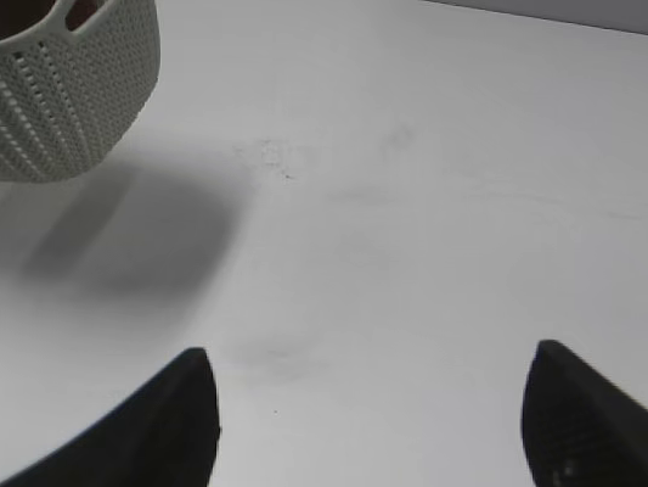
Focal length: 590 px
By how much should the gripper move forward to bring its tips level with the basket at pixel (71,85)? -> 20.1 cm.
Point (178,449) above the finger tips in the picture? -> No.
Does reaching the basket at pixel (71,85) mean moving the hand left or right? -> Left.
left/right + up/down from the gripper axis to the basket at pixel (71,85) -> 14.0 cm left / 3.5 cm up.
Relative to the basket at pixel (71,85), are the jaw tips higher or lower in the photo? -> Lower.
